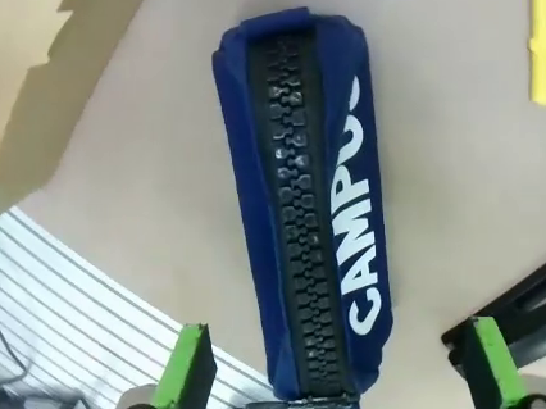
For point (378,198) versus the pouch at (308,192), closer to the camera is the pouch at (308,192).
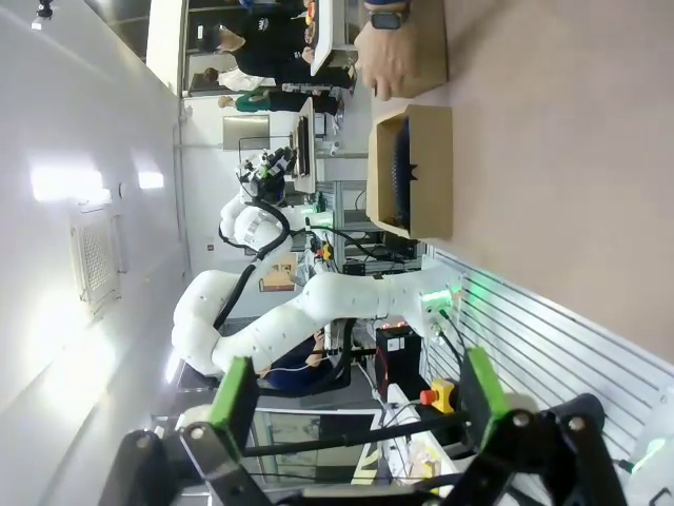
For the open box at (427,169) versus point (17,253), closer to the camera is the open box at (427,169).
